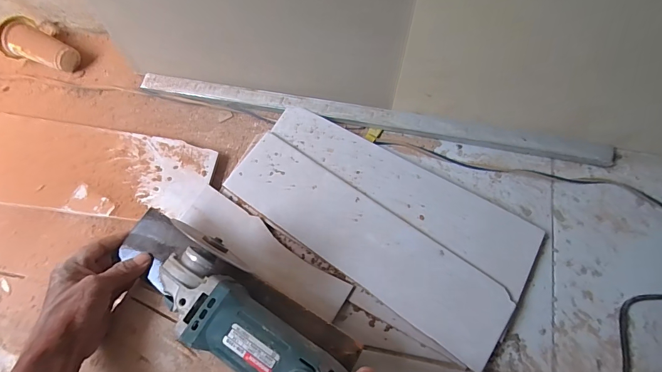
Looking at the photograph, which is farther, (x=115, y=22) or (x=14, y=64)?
(x=14, y=64)

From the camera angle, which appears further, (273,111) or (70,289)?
(273,111)

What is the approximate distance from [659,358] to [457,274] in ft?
0.905

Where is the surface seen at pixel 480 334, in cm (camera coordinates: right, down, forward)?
(18.1, 18.0, 42.8)

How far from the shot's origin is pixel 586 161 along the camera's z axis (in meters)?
0.505

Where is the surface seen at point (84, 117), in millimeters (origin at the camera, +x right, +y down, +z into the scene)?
(-399, -111, 570)

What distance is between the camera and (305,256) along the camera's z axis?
1.574ft

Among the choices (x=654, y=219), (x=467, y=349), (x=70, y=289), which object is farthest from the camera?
(x=654, y=219)

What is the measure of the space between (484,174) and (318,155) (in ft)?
0.806

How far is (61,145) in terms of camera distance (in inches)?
21.47

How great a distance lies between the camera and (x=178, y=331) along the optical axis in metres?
0.317

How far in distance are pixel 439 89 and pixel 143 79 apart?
475 mm

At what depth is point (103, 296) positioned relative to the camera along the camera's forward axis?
0.359 meters

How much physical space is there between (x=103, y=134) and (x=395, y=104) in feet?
1.495

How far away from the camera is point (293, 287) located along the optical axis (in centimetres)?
45.8

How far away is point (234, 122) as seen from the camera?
55.7 centimetres

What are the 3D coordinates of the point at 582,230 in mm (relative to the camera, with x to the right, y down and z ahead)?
(349, 61, 490)

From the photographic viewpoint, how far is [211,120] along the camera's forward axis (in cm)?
56.1

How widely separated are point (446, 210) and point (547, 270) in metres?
0.160

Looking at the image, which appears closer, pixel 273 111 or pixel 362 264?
pixel 362 264

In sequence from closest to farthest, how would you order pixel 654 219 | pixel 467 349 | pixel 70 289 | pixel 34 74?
pixel 70 289, pixel 467 349, pixel 654 219, pixel 34 74

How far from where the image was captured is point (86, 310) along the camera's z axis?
34.2 centimetres

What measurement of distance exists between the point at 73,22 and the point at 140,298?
1.655 ft
